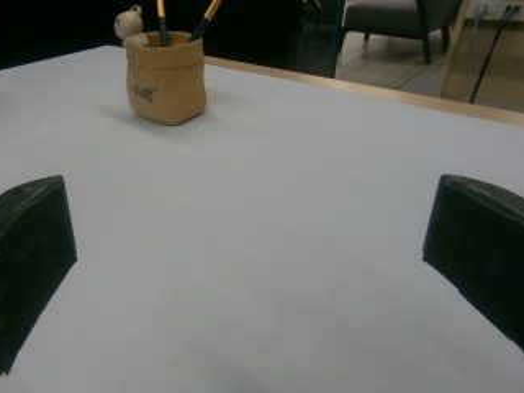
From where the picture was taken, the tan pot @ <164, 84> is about 0.342 m away.
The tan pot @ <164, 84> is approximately 0.077 m in width.
